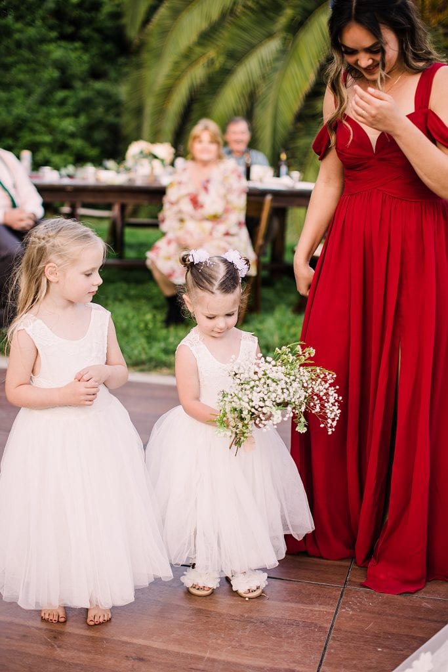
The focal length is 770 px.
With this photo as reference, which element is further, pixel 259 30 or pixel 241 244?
pixel 259 30

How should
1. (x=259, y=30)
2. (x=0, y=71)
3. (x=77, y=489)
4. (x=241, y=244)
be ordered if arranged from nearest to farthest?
(x=77, y=489)
(x=241, y=244)
(x=259, y=30)
(x=0, y=71)

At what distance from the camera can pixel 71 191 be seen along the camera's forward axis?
25.8 feet

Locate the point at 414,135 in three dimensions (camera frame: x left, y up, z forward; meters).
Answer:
(-0.58, 0.61, 2.35)

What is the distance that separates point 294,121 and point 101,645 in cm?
1051

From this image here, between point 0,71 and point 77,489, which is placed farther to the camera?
point 0,71

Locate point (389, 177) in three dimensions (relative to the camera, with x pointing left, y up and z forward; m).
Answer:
(-0.56, 0.53, 2.59)

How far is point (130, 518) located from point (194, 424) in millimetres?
384

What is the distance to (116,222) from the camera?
33.0ft

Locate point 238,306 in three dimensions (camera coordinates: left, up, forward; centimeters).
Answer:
(-5, 10, 257)

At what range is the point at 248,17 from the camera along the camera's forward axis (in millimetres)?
11836

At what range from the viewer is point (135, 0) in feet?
49.7

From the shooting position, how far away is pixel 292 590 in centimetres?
261

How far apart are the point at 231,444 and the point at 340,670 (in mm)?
704

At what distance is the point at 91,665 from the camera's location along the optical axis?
216cm

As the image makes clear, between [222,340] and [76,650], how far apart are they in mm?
1067

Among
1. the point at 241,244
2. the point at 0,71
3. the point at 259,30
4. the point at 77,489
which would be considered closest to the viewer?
the point at 77,489

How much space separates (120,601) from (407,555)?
1.00 m

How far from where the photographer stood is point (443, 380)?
104 inches

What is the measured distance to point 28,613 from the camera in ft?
8.03

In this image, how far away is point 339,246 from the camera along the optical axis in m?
2.72

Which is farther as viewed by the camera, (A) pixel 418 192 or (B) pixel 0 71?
(B) pixel 0 71

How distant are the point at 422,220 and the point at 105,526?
143 centimetres
